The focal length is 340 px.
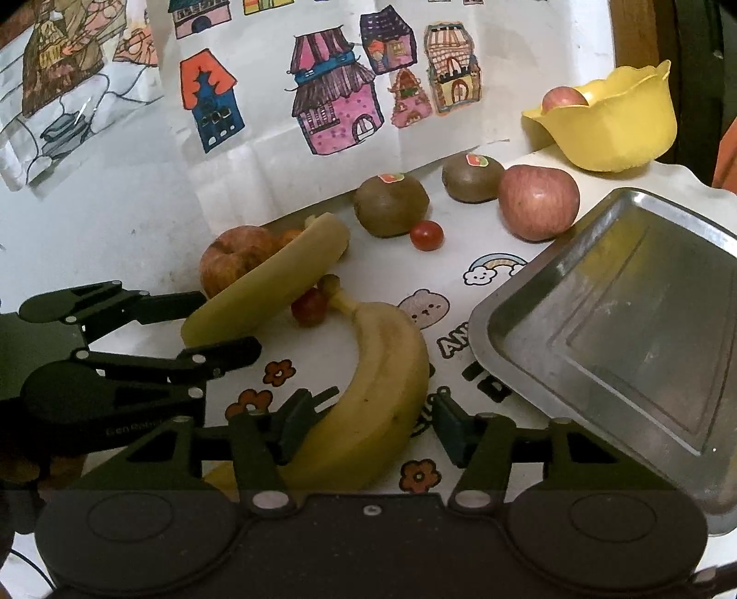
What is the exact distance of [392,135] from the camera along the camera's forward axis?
11.14 inches

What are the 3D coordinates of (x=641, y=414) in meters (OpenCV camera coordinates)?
(0.142, 0.051, 0.135)

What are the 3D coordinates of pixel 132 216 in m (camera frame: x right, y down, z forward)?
(-0.185, -0.078, 0.211)

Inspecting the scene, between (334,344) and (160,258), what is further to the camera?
(160,258)

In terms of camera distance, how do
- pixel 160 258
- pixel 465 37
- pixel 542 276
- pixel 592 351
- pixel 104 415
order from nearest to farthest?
1. pixel 104 415
2. pixel 592 351
3. pixel 542 276
4. pixel 160 258
5. pixel 465 37

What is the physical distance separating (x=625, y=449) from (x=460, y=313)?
0.13 m

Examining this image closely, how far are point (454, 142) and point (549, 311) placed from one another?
0.23 metres

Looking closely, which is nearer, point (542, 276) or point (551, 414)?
point (551, 414)

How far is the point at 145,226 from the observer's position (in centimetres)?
22.1

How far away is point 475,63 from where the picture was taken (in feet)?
0.95

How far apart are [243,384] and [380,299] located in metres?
0.11

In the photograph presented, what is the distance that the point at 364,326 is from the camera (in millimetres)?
163

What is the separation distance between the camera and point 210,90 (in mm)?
194

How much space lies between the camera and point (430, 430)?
16.2 cm

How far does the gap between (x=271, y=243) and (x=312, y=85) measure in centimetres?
13.6

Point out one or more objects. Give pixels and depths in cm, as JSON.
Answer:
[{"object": "red apple", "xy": [539, 203], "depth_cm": 21.8}, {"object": "cherry tomato", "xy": [426, 235], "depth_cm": 26.1}, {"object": "small red fruit", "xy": [311, 307], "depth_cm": 22.2}, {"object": "steel tray", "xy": [622, 323], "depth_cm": 17.8}, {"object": "yellow bowl", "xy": [613, 129], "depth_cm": 24.7}]

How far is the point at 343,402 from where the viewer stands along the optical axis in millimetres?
129

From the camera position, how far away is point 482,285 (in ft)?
0.75
